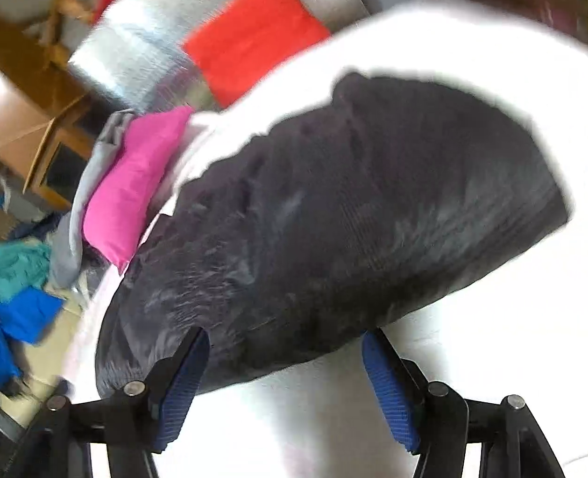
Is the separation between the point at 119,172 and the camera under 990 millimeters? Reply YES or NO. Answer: YES
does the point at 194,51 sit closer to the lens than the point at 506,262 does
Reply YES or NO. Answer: NO
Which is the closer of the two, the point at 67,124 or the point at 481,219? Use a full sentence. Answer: Depth-wise, of the point at 67,124 and the point at 481,219, the nearer is the point at 481,219.
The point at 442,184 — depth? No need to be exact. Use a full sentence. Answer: The camera sees the point at 442,184 at a depth of 131 millimeters.
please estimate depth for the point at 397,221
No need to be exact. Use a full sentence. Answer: From the lens, the point at 397,221 is about 139 millimeters away.
